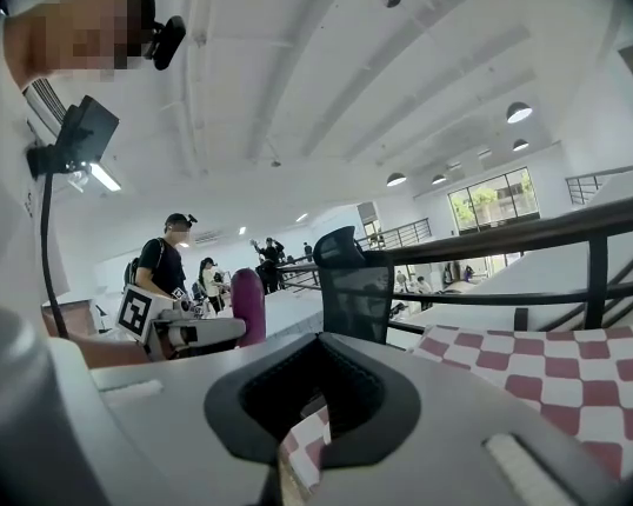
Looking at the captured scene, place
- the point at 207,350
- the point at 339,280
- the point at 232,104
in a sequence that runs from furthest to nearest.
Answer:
the point at 232,104
the point at 339,280
the point at 207,350

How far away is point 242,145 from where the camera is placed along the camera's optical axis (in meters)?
3.240

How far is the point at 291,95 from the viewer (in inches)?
93.71

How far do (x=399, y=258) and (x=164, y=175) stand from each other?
444.3 cm

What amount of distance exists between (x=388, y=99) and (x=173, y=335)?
178.56 inches

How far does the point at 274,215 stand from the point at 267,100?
8.704 feet

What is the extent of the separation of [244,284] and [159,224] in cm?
466.6

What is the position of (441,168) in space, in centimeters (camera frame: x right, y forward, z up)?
(412.2, 478.8, 275.9)

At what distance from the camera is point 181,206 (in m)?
3.404

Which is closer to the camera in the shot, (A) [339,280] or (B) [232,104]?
(A) [339,280]

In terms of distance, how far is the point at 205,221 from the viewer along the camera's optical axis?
377.3 cm

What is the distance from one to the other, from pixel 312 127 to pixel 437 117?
3.088 meters

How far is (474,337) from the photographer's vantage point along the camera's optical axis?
15.97 inches

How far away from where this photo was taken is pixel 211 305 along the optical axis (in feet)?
10.294

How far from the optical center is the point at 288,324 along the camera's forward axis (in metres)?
1.003

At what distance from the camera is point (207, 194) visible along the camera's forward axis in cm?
360.0

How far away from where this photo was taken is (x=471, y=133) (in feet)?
11.047

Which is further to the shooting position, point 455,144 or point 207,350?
point 455,144

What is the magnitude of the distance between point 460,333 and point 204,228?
4.653m

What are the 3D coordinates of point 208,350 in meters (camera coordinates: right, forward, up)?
(-0.136, 0.192, -0.124)

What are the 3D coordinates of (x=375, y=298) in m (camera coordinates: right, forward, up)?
(0.229, 0.659, -0.176)

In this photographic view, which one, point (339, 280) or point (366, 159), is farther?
point (366, 159)

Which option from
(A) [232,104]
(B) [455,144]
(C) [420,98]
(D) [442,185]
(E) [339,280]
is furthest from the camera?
(D) [442,185]
